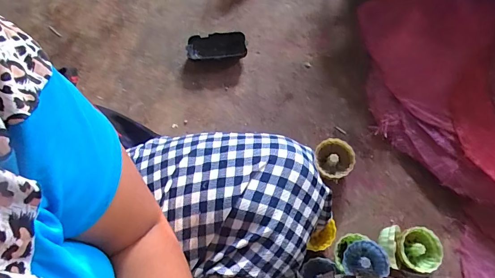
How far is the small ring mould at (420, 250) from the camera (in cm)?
53.3
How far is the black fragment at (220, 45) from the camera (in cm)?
66.6
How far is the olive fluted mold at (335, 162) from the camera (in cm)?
57.9
